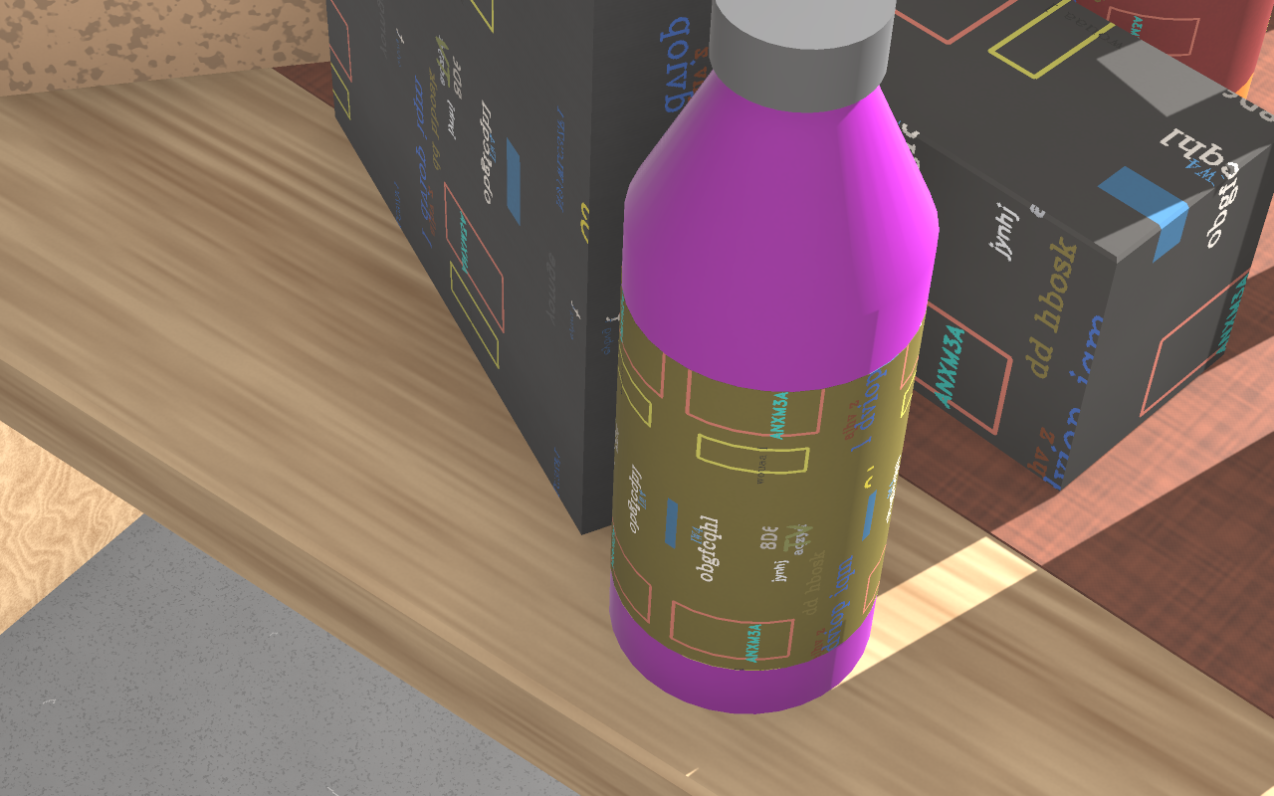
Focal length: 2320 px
whats closer to the camera the spot at pixel column 1049, row 157 or the bottle at pixel column 766, row 360
A: the bottle at pixel column 766, row 360
B: the spot at pixel column 1049, row 157
A
For this image, determine the depth of the spot at pixel column 362, row 159.
A: 58.8 centimeters
B: 222.2 centimeters
C: 114.3 centimeters
D: 30.2 centimeters
A
How far back from the lens is the spot at pixel column 710, row 667?
A: 46.8 centimeters
B: 12.5 centimeters
C: 30.2 centimeters
D: 19.4 centimeters
A
How far off is the spot at pixel column 592, row 406 from whoever took this picture?
A: 9.1 centimeters
B: 27.5 centimeters
C: 15.8 centimeters
D: 47.9 centimeters
D
From where this photo was taken, how far away is the spot at pixel column 892, row 77?
A: 95.0 centimeters
B: 50.7 centimeters
C: 27.1 centimeters
B
How far off is the spot at pixel column 499, row 560 from whoever took this picture?
A: 50.4 centimeters
B: 87.1 centimeters
A
